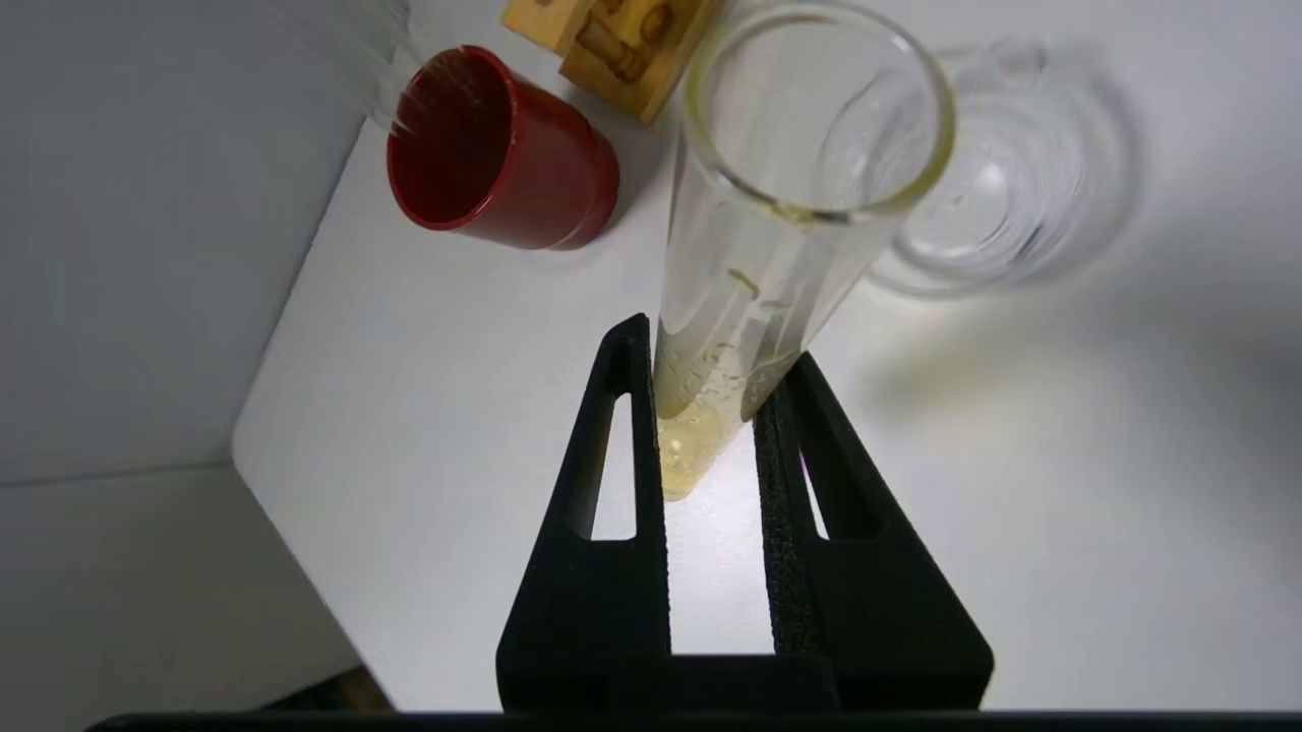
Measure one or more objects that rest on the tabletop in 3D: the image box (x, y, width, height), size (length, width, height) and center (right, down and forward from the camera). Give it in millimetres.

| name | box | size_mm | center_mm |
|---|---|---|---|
| red cup | [387, 46, 232, 203] | [79, 78, 94] | [-66, -99, 326] |

